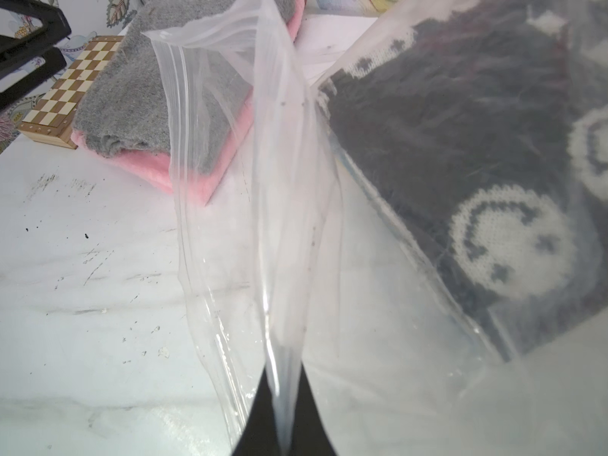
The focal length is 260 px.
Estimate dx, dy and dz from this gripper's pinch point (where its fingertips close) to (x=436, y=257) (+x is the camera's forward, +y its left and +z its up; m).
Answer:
(0.078, -0.093, 0.030)

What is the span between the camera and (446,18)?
0.209 m

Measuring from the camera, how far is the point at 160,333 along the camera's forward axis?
0.828ft

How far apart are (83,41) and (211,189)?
0.581 m

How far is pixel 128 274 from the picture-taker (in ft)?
0.934

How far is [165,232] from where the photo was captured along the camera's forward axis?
11.79 inches

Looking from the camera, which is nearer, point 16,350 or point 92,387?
point 92,387

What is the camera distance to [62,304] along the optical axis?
281 millimetres

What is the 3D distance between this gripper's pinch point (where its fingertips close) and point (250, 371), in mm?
154

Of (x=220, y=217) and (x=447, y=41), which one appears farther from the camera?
(x=220, y=217)

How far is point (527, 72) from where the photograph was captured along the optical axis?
18.5cm

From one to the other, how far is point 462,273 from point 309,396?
0.137m

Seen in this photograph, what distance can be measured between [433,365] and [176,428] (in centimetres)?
22.1

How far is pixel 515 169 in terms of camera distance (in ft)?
0.551

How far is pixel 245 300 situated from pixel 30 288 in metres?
0.292

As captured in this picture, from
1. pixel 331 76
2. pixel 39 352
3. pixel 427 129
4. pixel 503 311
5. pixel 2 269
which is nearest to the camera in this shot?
pixel 503 311

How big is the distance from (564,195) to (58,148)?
0.633 m

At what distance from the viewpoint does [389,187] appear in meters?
0.192

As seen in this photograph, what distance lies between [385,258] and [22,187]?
55.8 centimetres

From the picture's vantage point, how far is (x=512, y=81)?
185 mm

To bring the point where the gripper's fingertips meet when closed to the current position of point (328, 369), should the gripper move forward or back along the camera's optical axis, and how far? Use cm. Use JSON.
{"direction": "forward", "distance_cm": 12.3}

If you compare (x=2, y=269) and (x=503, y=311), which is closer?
(x=503, y=311)

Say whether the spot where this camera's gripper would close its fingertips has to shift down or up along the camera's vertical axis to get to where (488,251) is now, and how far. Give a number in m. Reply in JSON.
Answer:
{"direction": "up", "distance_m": 0.035}

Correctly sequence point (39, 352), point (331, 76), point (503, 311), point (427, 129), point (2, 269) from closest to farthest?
point (503, 311), point (427, 129), point (331, 76), point (39, 352), point (2, 269)

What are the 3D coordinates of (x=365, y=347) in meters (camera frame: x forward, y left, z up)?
(0.223, -0.050, -0.093)

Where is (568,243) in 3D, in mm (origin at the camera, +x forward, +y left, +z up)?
(155, -145, -8)

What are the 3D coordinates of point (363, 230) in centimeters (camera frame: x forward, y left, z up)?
(26.3, -5.8, -0.1)
